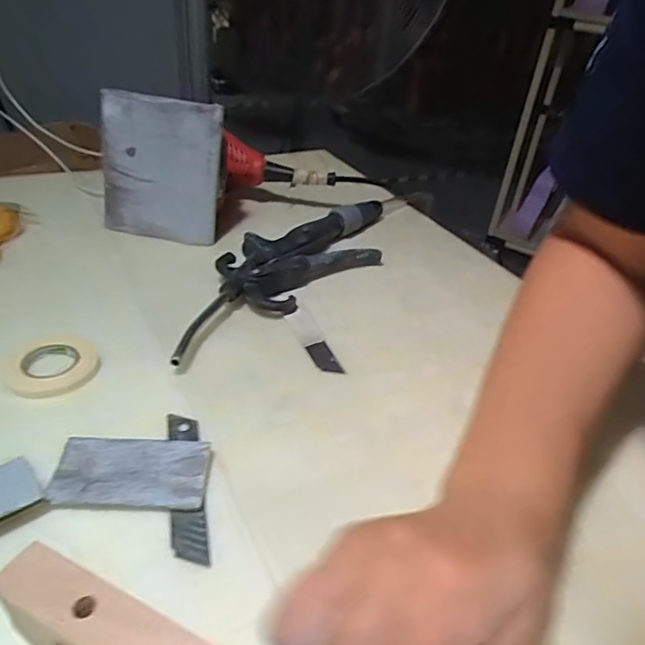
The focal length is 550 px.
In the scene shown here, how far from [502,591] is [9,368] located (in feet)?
1.027

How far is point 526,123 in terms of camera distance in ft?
5.667

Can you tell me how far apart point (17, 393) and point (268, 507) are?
0.572ft

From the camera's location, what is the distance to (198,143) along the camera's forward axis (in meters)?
0.485

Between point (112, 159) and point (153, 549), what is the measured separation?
1.218 ft

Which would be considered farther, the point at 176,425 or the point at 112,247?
the point at 112,247

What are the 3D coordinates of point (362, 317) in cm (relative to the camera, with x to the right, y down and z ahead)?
(3.3, -0.4, 44.8)

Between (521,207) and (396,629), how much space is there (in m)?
1.879

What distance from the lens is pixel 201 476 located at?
291 millimetres

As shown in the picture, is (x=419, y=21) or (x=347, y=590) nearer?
(x=347, y=590)

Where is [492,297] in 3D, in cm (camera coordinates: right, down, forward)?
(14.9, -2.2, 48.1)

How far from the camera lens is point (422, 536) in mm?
184

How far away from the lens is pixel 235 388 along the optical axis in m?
0.359

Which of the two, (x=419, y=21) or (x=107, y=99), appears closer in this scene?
(x=107, y=99)

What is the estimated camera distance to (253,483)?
29.9 centimetres

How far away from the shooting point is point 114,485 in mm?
285

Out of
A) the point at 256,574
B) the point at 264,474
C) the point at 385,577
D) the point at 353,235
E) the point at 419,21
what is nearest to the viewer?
the point at 385,577

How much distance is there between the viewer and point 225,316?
43.0 cm

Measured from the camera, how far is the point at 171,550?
10.32 inches

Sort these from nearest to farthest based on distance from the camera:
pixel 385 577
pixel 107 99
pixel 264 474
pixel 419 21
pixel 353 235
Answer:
pixel 385 577, pixel 264 474, pixel 107 99, pixel 353 235, pixel 419 21

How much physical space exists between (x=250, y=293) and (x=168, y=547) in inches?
8.48

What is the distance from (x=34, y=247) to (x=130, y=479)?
0.305 meters

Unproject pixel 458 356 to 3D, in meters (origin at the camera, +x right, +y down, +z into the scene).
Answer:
(0.101, 0.025, 0.407)
